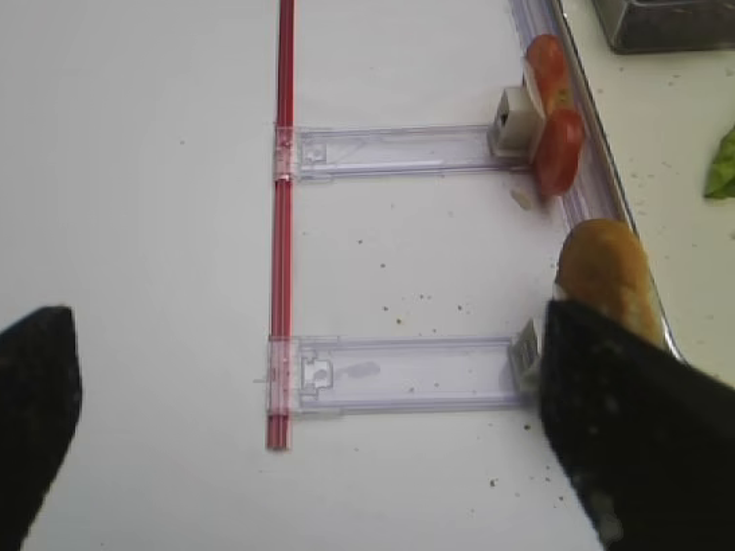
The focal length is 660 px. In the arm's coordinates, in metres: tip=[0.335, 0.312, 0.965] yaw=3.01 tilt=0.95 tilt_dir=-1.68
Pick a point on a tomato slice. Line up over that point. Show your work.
Tomato slice: pixel (556, 155)
Where the gripper would land: (317, 517)
Gap right in the image ≈ 0.128 m
Gap up in the image ≈ 0.163 m
Image right, in the arm's axes = (cos(yaw), sin(yaw)) = (cos(3.01), sin(3.01)) = (-0.991, 0.131)
Image up, in the arm's axes = (-sin(yaw), cos(yaw)) = (-0.131, -0.991)
Move = gap right × image right + gap up × image up = 0.128 × (-0.991, 0.131) + 0.163 × (-0.131, -0.991) = (-0.148, -0.145) m
Target = tip + move = (0.335, 0.312) + (-0.148, -0.145) = (0.187, 0.167) m
Length of the move = √((-0.148)² + (-0.145)²) = 0.207 m
Lined up before moving (within 0.02 m)? 0.207 ≥ 0.02, so no
